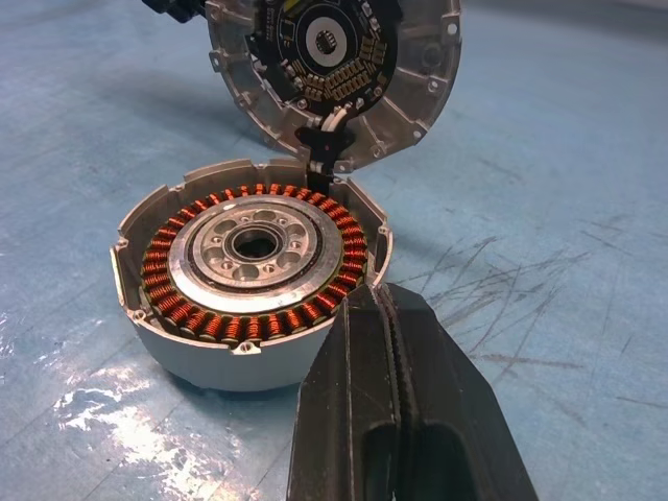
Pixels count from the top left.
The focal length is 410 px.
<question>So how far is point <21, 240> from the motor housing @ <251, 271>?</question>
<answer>The distance is about 4.8 inches.</answer>
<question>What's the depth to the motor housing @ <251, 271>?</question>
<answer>The camera is 5.5 inches from the motor housing @ <251, 271>.</answer>
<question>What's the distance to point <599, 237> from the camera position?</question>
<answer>I'd say 7.6 inches.</answer>
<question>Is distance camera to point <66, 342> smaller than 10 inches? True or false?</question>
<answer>true</answer>
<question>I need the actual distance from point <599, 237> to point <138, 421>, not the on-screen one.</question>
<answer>About 8.2 inches apart.</answer>
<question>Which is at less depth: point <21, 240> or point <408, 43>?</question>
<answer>I'd say point <408, 43>.</answer>
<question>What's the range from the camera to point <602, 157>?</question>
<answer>That's 9.6 inches.</answer>
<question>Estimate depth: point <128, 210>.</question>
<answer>Around 7.9 inches.</answer>
